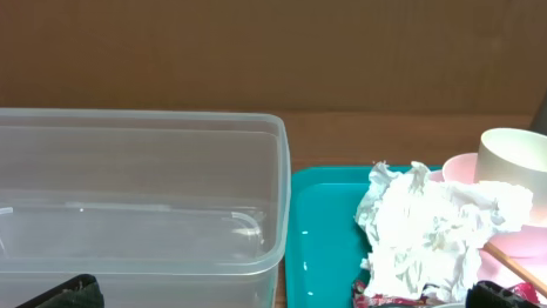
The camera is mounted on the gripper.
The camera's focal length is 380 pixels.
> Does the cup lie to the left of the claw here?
No.
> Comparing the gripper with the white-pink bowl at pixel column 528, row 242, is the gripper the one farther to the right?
No.
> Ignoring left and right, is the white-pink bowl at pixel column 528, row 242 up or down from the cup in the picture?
down
